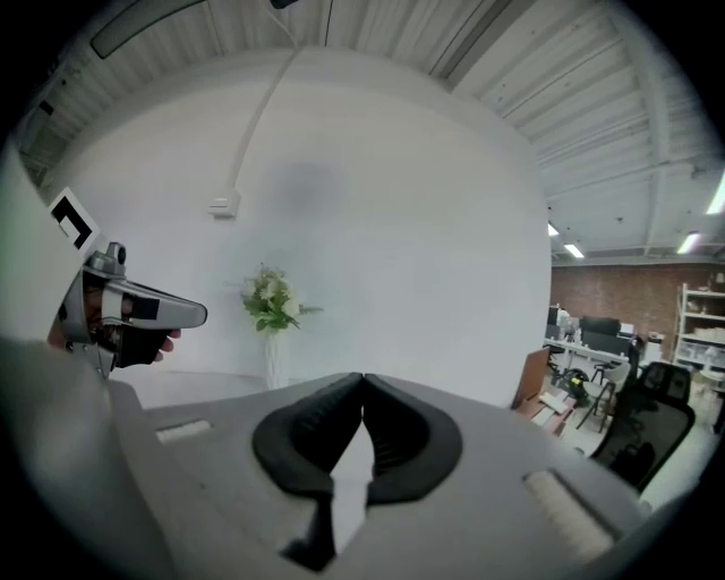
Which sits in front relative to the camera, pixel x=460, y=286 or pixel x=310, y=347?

pixel x=310, y=347

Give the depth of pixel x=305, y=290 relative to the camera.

53 cm

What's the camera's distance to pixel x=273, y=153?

47 cm

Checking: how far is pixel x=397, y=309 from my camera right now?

61 cm

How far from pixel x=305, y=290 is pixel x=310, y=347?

19 cm

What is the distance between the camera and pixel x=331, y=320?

55 cm

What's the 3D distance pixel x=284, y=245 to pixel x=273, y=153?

36 cm

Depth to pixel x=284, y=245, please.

51 cm

